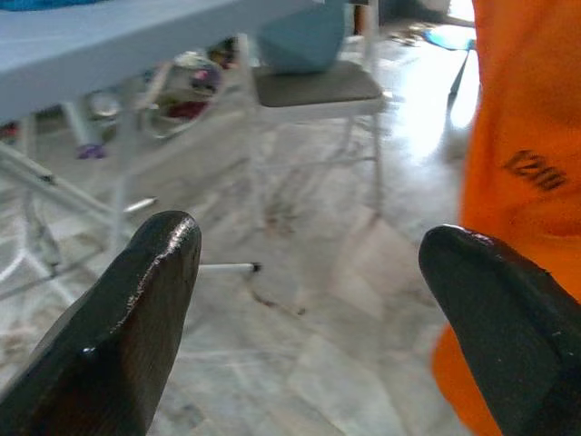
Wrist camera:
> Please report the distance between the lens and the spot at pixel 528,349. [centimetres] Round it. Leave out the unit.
7
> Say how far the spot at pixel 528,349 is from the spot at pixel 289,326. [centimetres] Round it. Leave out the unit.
90
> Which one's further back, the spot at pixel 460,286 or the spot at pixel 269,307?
spot at pixel 269,307
